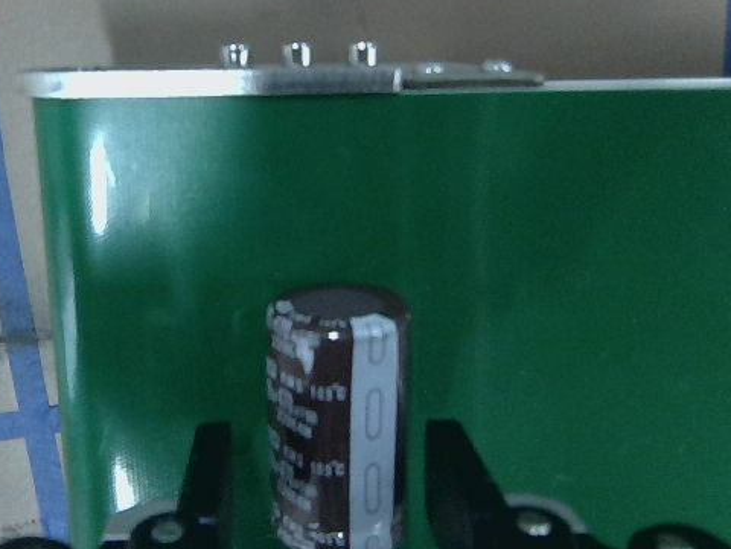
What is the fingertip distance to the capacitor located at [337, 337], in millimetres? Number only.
39
